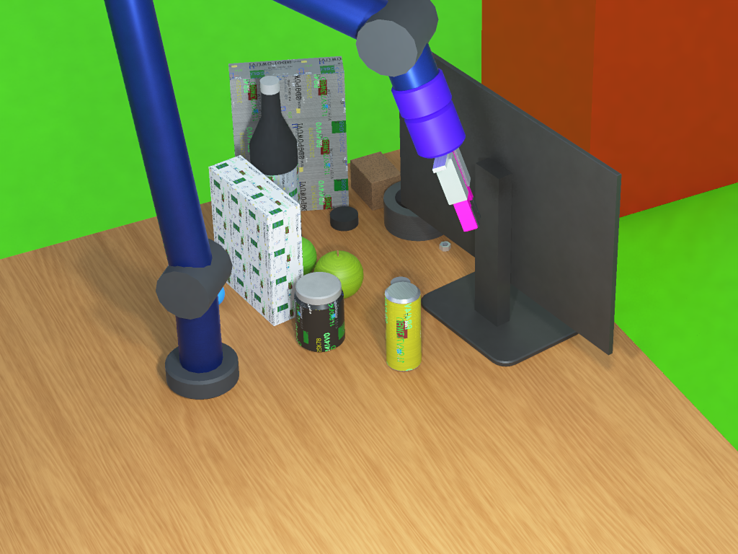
| depth reading for the box at [372, 178] | 3.68 m |
| point [352, 145] distance to camera | 5.30 m |
| straight-line distance the can at [403, 326] to the box at [372, 178] | 0.45 m |
| range to point [249, 248] | 3.42 m |
